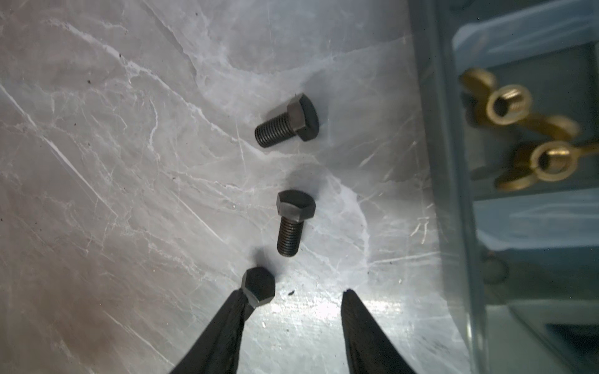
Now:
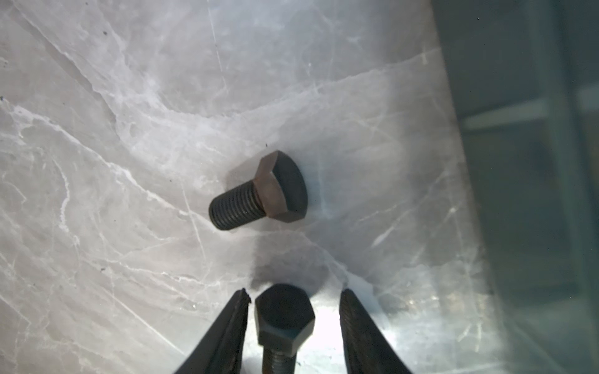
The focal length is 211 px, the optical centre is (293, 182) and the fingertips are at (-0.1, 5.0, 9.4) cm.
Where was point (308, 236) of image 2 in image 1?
[316, 158]
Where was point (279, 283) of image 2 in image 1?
[294, 190]
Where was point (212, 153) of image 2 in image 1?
[259, 99]
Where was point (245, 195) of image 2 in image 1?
[280, 120]
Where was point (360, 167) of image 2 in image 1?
[356, 111]
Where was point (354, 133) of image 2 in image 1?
[354, 88]
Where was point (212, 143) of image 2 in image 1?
[259, 91]
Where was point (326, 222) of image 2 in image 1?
[329, 149]
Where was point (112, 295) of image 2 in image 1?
[178, 197]
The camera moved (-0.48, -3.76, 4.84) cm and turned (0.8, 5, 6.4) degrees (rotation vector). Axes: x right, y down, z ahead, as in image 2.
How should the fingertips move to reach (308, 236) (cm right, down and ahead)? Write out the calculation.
Match in image 1: (316, 158)
Lens distortion: small
With the camera's turn undone = (316, 158) rotated by (-0.8, -5, -6.4) degrees = (295, 160)
Disparity in y = 160 - 236 = -76 px
Pixels from centre = 160 - 182 = -22 px
Depth = (focal length × move down - pixels from centre × move ahead) / disparity = (211 × (-3.76) - (-22) × 4.84) / (-76) = (-793.36 - (-106.48)) / (-76) = -686.88 / (-76) = 9.0 cm
Right of the camera = (x - centre x) × depth / focal length = (308 - 293) × 9.0 / 211 = 0.6 cm
Down from the camera = (y - centre y) × depth / focal length = (236 - 182) × 9.0 / 211 = 2.3 cm
From the fingertips = (right, down, depth) - fingertips = (0.6, 2.3, 9.0) - (-0.1, 5.0, 9.4) = (0.7, -2.7, -0.4) cm
Is that point where the fingertips would close? no
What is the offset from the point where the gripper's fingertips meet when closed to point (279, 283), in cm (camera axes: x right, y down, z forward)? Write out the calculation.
Match in image 1: (294, 190)
Lens distortion: small
With the camera's turn undone = (294, 190) rotated by (-0.8, -5, -6.4) degrees = (277, 194)
Disparity in y = 194 - 283 = -89 px
Pixels from centre = 194 - 182 = 12 px
Depth = (focal length × move down - pixels from centre × move ahead) / disparity = (211 × (-3.76) - 12 × 4.84) / (-89) = (-793.36 - 58.08) / (-89) = -851.44 / (-89) = 9.6 cm
Right of the camera ≈ -0.6 cm
Down from the camera ≈ 4.3 cm
From the fingertips = (right, down, depth) - fingertips = (-0.6, 4.3, 9.6) - (-0.1, 5.0, 9.4) = (-0.5, -0.7, 0.2) cm
Is that point where the fingertips would close? yes
